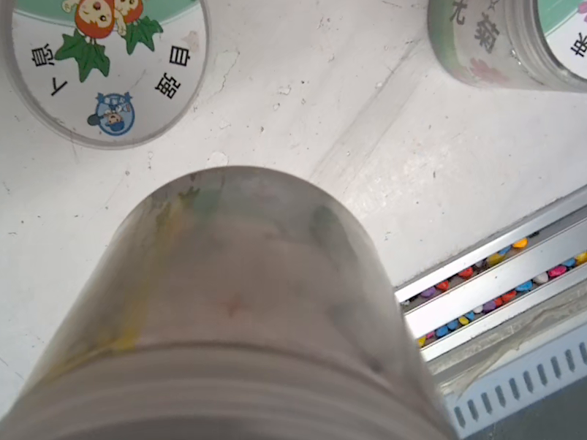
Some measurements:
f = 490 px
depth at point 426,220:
0.33 meters
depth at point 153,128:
0.20 meters
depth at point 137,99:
0.19 meters
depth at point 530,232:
0.36 meters
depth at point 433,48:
0.30 meters
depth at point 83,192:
0.28 meters
